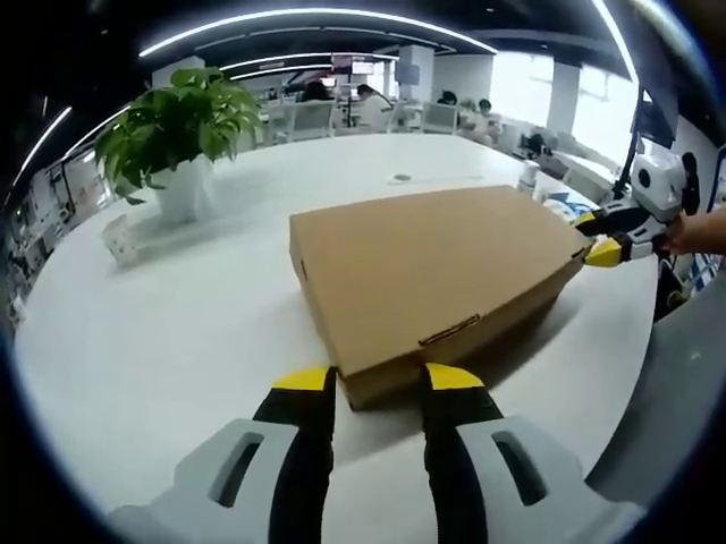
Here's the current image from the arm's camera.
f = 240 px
Q1. Checking: how far is the closed shoe box at (437,278) from my camera right now?
A1. 144 mm

Q2. the spot at (439,213) vs the spot at (448,384), which is further away
A2. the spot at (439,213)

Q3. If I'm looking through this camera, how far away is the spot at (425,79)?
A3. 4930 mm

